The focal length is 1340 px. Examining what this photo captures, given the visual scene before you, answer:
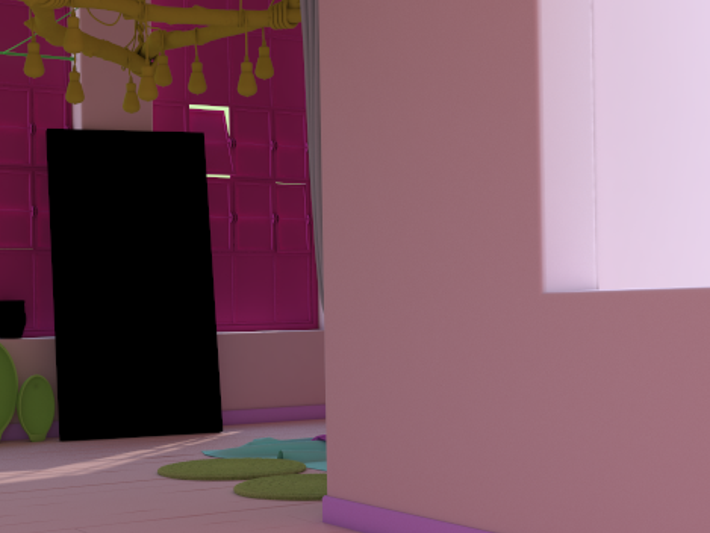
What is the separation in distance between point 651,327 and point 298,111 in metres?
7.28

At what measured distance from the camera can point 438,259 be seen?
484 centimetres

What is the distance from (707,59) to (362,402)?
1.83 m

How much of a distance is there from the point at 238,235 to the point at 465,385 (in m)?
6.09

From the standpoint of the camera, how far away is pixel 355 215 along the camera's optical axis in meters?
5.34

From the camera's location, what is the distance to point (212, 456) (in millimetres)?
8100

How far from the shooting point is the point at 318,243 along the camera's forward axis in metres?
5.63

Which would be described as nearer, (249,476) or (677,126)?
(677,126)

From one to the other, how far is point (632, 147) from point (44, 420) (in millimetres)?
5799

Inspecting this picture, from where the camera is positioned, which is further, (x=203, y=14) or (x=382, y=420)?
(x=203, y=14)

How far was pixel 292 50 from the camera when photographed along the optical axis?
10929 mm

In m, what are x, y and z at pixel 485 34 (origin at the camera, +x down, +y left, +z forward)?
(-0.79, -0.44, 4.61)

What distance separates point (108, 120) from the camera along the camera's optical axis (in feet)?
32.3

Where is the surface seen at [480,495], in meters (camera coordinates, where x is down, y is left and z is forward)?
(0.79, -0.43, 4.62)

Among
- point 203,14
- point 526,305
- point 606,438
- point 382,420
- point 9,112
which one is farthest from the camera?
point 9,112

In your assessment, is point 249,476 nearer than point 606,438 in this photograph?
No

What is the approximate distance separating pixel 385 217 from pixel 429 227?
0.98 ft

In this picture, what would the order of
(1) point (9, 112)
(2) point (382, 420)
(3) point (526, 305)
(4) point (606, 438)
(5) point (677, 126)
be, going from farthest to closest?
(1) point (9, 112) → (2) point (382, 420) → (5) point (677, 126) → (3) point (526, 305) → (4) point (606, 438)

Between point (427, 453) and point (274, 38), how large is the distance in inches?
257

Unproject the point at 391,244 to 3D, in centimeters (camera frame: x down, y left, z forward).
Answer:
(-8, -14, 511)

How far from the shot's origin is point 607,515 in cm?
407

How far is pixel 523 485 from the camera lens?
174 inches

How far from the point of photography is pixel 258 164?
35.2 ft
